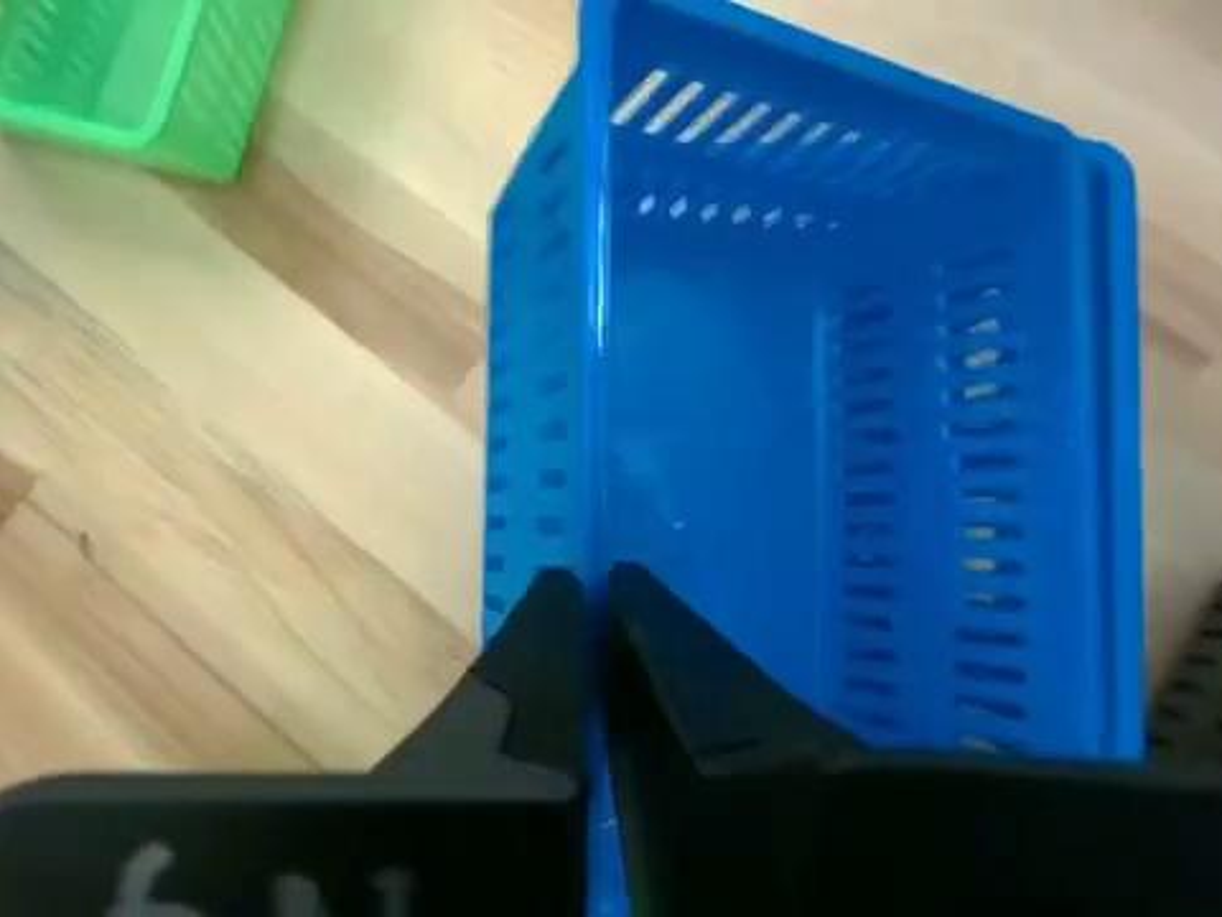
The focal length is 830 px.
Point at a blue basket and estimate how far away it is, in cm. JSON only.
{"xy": [810, 406], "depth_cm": 19.0}
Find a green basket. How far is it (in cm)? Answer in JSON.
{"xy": [126, 77], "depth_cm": 26.2}
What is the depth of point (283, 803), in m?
0.035
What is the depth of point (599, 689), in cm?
8.8
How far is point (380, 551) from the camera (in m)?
0.233
